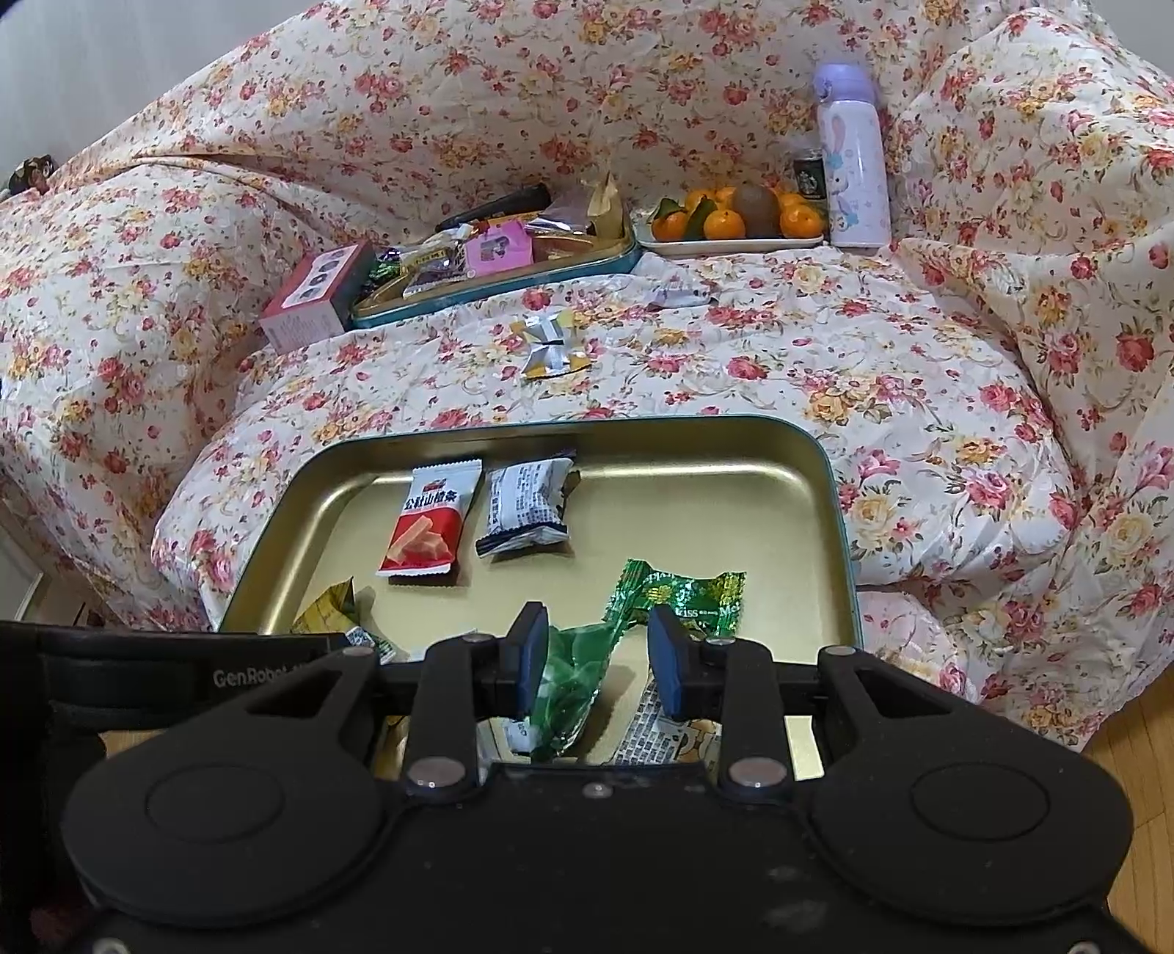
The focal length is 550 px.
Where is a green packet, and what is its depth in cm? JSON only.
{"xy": [706, 607], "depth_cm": 22.8}
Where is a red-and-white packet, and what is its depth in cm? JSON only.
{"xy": [430, 525], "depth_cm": 28.7}
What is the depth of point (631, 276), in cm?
46.4
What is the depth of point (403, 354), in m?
0.475
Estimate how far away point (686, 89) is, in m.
0.467
